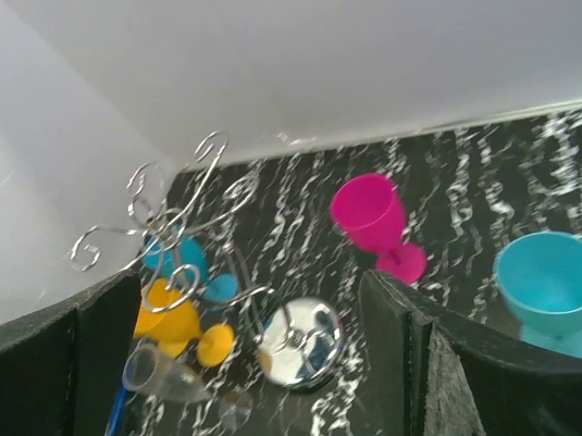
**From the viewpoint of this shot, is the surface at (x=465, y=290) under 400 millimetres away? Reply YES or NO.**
NO.

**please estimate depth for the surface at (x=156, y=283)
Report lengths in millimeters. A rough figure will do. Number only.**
665

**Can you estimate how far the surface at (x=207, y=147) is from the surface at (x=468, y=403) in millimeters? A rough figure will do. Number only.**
1018

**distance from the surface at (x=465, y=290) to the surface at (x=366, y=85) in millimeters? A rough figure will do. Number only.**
399

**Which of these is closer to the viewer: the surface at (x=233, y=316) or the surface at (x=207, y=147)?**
surface at (x=233, y=316)

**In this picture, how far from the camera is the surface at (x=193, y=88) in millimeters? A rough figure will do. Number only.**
899

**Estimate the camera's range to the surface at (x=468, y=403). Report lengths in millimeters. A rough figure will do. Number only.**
74

